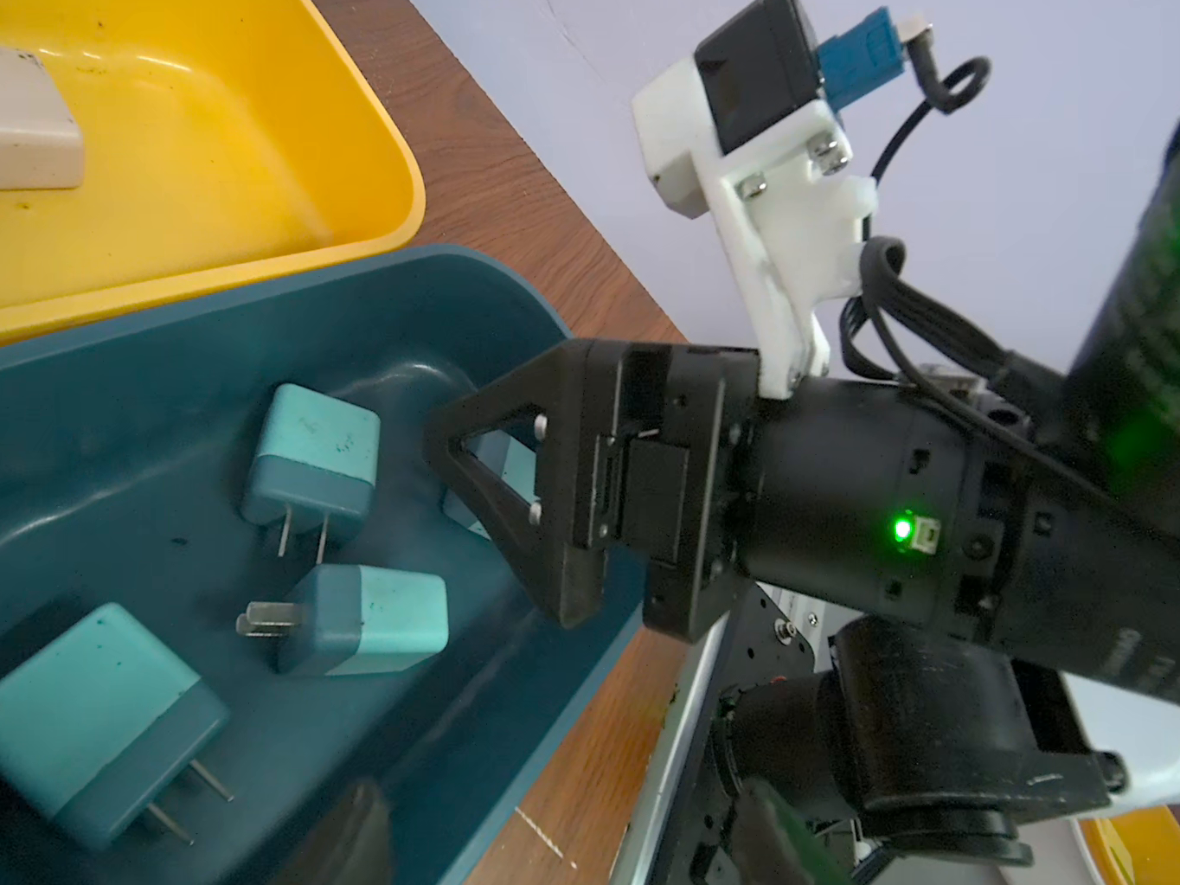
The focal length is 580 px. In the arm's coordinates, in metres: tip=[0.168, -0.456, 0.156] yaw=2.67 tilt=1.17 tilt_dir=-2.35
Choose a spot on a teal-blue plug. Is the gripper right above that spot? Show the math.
Teal-blue plug: at (99, 721)
Spot straight below the gripper: (306, 841)
Offset right in the picture ~ -0.064 m
Offset up in the picture ~ 0.020 m
Picture right, in the arm's axes = (cos(yaw), sin(yaw)) = (cos(2.67), sin(2.67)) = (-0.891, 0.454)
Picture up, in the arm's axes = (-sin(yaw), cos(yaw)) = (-0.454, -0.891)
Move = offset right * picture right + offset up * picture up = -0.064 * (-0.891, 0.454) + 0.020 * (-0.454, -0.891) = (0.048, -0.047) m
Goal = tip + move = (0.168, -0.456) + (0.048, -0.047) = (0.216, -0.503) m
Length of the move = sqrt(0.048**2 + (-0.047)**2) = 0.067 m
Lined up (within 0.02 m)? 0.067 >= 0.02, so no
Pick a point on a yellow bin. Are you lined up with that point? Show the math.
Yellow bin: at (249, 162)
Spot straight below the gripper: (306, 841)
Offset right in the picture ~ -0.090 m
Offset up in the picture ~ 0.255 m
Picture right, in the arm's axes = (cos(yaw), sin(yaw)) = (cos(2.67), sin(2.67)) = (-0.891, 0.454)
Picture up, in the arm's axes = (-sin(yaw), cos(yaw)) = (-0.454, -0.891)
Move = offset right * picture right + offset up * picture up = -0.090 * (-0.891, 0.454) + 0.255 * (-0.454, -0.891) = (-0.036, -0.268) m
Goal = tip + move = (0.168, -0.456) + (-0.036, -0.268) = (0.132, -0.724) m
Length of the move = sqrt((-0.036)**2 + (-0.268)**2) = 0.270 m
Lined up (within 0.02 m)? 0.270 >= 0.02, so no
